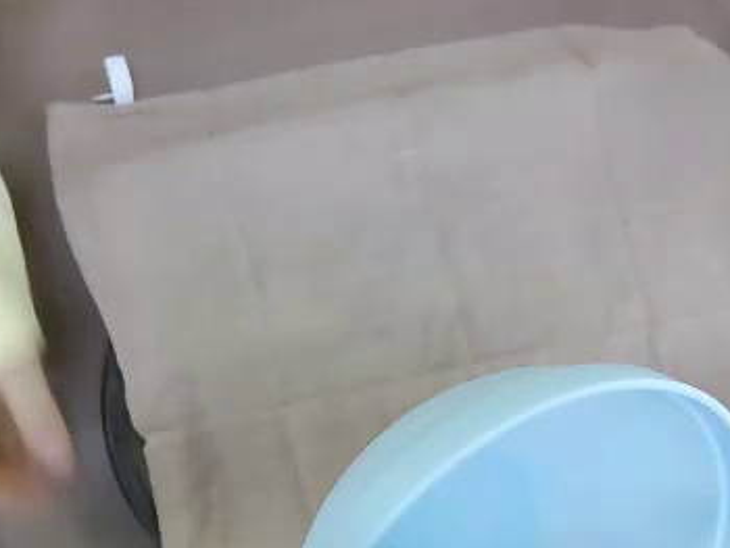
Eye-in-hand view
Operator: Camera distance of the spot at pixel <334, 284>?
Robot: 35.5cm.
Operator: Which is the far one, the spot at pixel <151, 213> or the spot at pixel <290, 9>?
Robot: The spot at pixel <290, 9>.
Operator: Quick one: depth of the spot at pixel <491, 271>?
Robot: 36.6cm.
